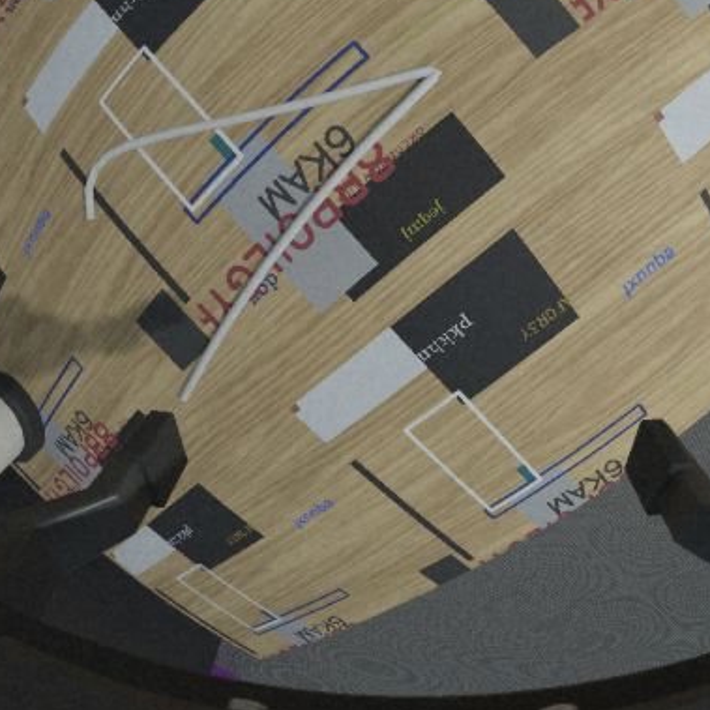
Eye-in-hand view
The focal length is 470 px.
(1) How far does the camera sit from the spot at x=390, y=79, in centimetres? Just the number.
Solution: 22.8
(2) The spot at x=251, y=49 and the spot at x=564, y=489: which is further from the camera?
Solution: spot at x=564, y=489
(3) In this picture, how far from the camera is the spot at x=692, y=197, in centimetres? Just the number.
Solution: 23.4
(4) How far is the spot at x=426, y=44 away from the spot at x=564, y=489, in centimetres? Just the number.
Solution: 32.9
(5) Measured from the camera, is the spot at x=448, y=255 farther than the spot at x=426, y=44?
Solution: Yep.
